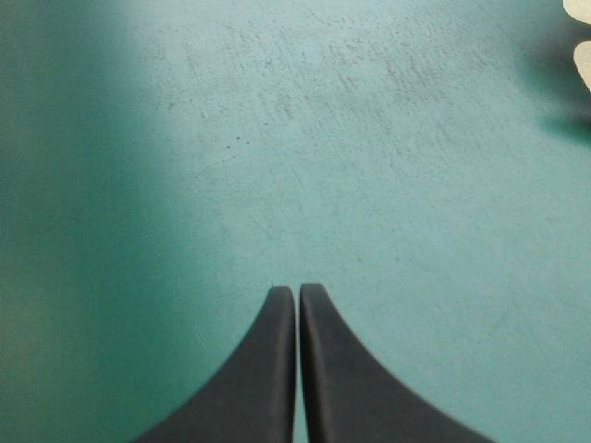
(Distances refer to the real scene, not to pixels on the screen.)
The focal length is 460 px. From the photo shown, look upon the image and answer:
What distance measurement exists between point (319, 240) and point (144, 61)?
264mm

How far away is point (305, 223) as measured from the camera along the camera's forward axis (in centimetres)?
33.2

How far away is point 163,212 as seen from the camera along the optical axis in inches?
13.21

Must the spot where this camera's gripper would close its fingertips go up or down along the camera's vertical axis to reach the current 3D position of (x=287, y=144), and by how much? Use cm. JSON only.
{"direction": "up", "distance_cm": 7.7}

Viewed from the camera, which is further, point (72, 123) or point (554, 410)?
point (72, 123)

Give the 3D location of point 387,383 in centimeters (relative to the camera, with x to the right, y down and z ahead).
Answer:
(1.5, 2.9, 7.3)

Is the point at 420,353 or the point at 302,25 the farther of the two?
the point at 302,25

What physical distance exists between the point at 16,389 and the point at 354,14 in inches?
18.26

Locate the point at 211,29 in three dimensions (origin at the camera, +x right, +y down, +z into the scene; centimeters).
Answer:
(-8.6, -18.0, 48.8)

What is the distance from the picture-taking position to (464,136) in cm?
39.6

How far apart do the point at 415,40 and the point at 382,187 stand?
215mm

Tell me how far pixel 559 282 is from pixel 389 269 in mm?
112

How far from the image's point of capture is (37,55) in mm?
455

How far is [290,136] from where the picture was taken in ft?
1.278

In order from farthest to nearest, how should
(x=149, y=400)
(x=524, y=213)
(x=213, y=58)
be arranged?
(x=213, y=58) > (x=524, y=213) > (x=149, y=400)

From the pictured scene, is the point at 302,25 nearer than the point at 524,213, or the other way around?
the point at 524,213

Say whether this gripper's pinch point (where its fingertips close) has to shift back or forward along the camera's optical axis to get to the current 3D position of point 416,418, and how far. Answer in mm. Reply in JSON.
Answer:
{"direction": "back", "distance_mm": 58}

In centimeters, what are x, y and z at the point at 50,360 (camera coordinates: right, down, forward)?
(-14.1, 9.5, 26.9)

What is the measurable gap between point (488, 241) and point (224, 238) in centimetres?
18.8

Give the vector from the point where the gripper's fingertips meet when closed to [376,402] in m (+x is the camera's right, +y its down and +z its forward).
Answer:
(0.011, -0.002, -0.053)

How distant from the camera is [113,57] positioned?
453mm

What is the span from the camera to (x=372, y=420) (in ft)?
0.204

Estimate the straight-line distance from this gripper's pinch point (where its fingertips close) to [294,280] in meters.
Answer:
0.185

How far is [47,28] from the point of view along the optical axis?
1.595 feet

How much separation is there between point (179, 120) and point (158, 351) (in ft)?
0.669

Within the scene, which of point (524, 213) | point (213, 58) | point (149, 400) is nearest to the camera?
point (149, 400)

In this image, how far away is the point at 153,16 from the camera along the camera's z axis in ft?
1.646
